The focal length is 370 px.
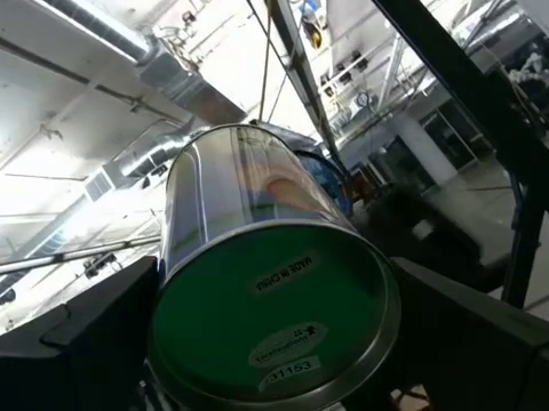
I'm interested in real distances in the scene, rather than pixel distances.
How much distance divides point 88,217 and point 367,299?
15.163ft

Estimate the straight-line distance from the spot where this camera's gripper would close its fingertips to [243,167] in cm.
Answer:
3.4

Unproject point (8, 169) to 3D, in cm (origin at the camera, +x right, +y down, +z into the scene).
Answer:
(-237.3, -32.3, 308.3)

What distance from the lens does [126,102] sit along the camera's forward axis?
3411 millimetres

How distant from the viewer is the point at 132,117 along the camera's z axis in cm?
364.0

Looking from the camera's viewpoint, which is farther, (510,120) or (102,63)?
(102,63)

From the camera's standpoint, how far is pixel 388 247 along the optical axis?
20.8 cm

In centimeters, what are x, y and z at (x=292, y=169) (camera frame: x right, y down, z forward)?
(0.5, -1.1, 12.0)

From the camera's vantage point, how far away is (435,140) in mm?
5024

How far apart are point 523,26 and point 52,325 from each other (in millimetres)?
6024

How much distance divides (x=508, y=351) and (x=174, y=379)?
3.03 inches

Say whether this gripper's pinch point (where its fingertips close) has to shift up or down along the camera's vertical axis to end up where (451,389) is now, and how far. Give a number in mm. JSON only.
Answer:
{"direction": "down", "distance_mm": 19}

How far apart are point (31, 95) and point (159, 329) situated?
325.3cm

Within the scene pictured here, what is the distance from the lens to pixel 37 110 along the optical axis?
9.162ft

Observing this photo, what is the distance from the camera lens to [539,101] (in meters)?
4.895

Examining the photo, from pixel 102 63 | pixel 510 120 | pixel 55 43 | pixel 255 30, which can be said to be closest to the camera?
pixel 510 120

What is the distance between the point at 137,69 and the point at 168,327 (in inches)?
115.16

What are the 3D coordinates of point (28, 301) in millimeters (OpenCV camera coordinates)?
(-3287, 1289, 4616)

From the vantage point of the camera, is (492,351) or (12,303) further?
(12,303)

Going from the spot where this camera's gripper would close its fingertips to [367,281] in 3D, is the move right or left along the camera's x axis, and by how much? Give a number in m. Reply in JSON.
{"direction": "right", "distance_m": 0.024}

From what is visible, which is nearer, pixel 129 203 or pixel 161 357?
pixel 161 357

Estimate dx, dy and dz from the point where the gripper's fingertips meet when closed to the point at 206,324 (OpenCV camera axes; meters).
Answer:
(-0.018, 0.011, -0.014)

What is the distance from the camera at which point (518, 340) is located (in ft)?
0.213

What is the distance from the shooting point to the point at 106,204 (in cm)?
416.0

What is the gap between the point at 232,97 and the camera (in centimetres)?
405.0

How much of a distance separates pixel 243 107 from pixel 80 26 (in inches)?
93.07

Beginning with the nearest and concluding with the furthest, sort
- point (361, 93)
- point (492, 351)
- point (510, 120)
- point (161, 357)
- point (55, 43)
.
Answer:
1. point (492, 351)
2. point (161, 357)
3. point (510, 120)
4. point (55, 43)
5. point (361, 93)
